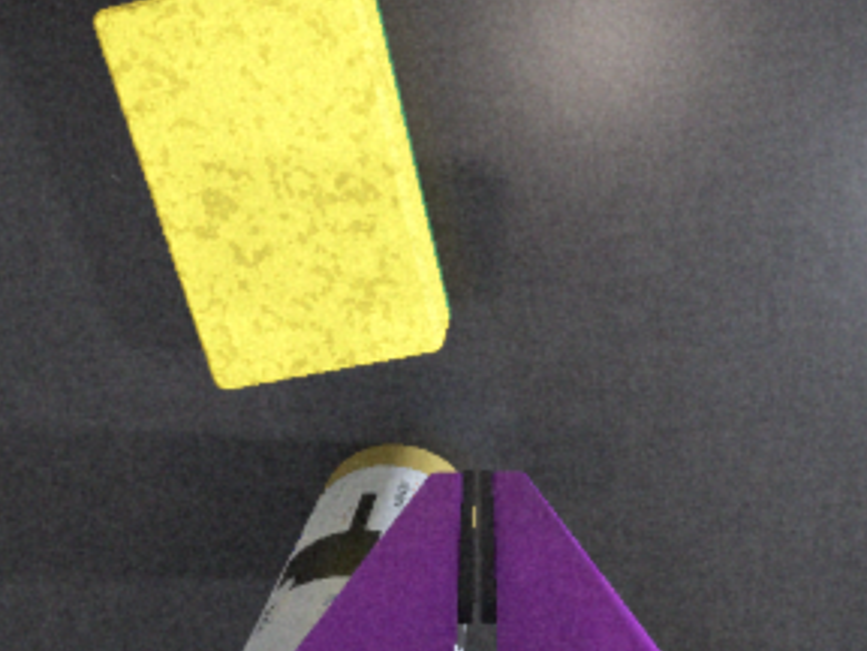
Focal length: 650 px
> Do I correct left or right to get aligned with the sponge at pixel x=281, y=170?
From what I can see, left.
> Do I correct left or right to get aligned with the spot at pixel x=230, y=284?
From what I can see, left.
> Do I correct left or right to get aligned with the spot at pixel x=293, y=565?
From what I can see, left.
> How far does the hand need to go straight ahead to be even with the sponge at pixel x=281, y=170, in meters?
0.091 meters forward.
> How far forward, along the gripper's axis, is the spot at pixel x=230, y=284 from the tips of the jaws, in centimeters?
About 9.1 centimeters along the axis.
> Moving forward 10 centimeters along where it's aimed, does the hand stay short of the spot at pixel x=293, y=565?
nope
